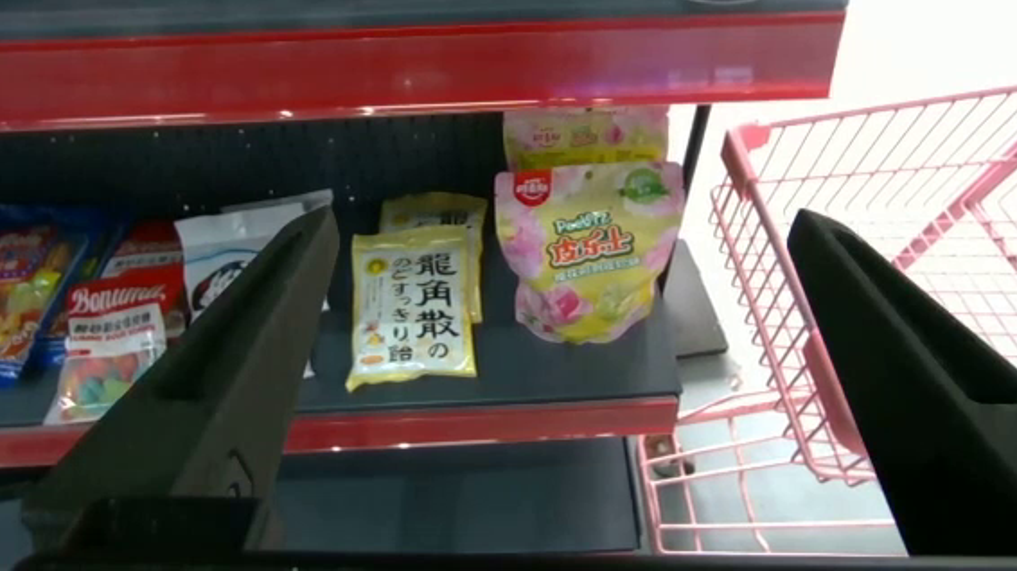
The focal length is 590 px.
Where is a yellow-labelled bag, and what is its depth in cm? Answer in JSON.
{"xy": [412, 263], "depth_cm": 65.5}
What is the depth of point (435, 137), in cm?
70.6
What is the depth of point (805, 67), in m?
0.28
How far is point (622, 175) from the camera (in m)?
0.54
